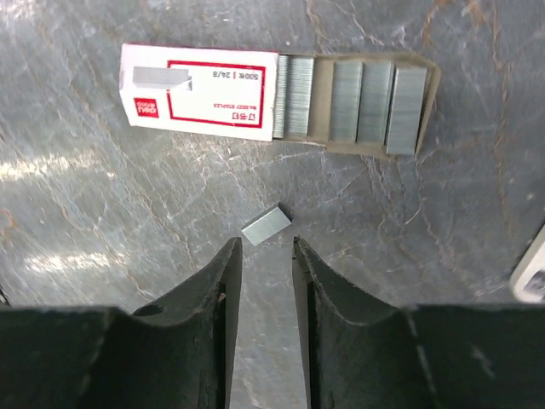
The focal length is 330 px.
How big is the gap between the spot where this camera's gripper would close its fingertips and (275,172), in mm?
44

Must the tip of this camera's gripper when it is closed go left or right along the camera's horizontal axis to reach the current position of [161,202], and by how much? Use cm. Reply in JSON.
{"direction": "left", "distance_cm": 6.2}

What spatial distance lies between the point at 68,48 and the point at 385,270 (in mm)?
204

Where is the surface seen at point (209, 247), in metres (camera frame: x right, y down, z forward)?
(-0.038, 0.026, 0.202)

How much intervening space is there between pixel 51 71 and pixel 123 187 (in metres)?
0.07

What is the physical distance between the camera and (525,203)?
16.1 cm

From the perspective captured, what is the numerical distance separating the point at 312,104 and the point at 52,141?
148 mm

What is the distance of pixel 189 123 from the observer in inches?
6.10

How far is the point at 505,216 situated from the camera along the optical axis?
0.544 ft

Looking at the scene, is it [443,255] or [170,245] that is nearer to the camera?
[443,255]

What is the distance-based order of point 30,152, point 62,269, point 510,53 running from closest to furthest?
point 510,53 < point 30,152 < point 62,269

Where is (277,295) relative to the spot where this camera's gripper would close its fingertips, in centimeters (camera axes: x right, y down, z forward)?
(0.6, 3.9, 6.1)

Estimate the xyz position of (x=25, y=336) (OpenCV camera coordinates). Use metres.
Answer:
(-0.024, 0.013, 0.032)

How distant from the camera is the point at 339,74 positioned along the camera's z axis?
14.8 centimetres

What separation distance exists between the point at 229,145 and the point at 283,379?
17.7cm

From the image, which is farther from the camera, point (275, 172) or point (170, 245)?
point (170, 245)

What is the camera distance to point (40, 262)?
9.08 inches

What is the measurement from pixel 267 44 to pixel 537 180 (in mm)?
141

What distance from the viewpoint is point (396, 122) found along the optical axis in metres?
0.14

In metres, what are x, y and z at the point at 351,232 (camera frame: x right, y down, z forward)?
(0.044, 0.015, 0.183)

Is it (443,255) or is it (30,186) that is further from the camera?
(30,186)

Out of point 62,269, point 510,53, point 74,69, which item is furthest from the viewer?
point 62,269

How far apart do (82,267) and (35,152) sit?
8.1cm

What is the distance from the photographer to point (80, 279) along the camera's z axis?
0.23 m

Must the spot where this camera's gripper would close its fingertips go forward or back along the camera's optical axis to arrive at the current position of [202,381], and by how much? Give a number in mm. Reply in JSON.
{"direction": "back", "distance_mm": 72}

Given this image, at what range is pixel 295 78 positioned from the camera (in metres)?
0.15

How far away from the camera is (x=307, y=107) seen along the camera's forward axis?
156mm
